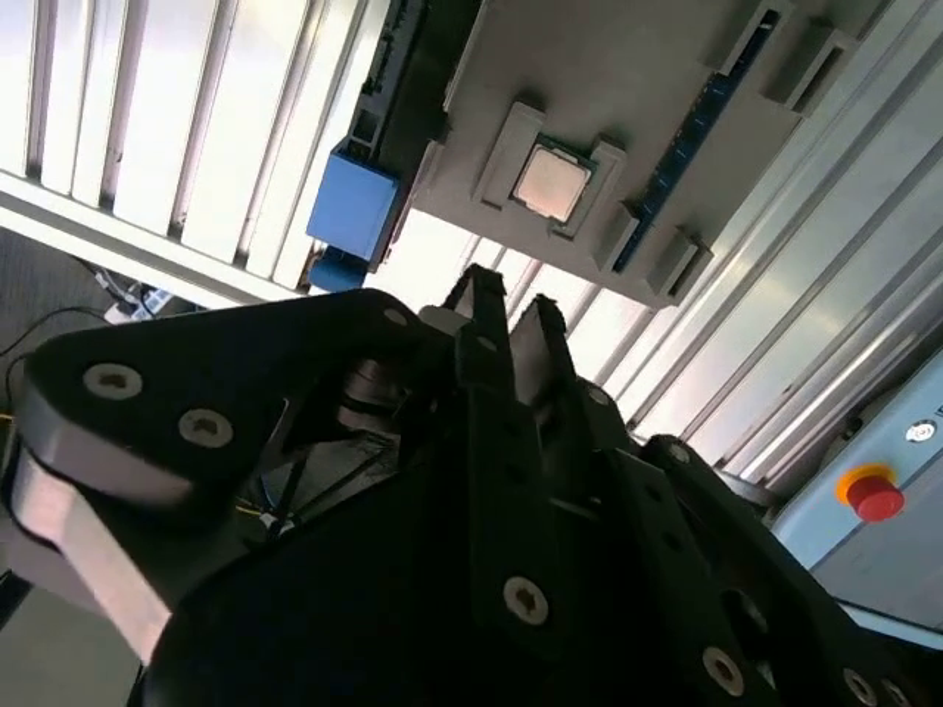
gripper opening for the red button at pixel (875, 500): 31 millimetres
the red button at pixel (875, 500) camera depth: 367 millimetres
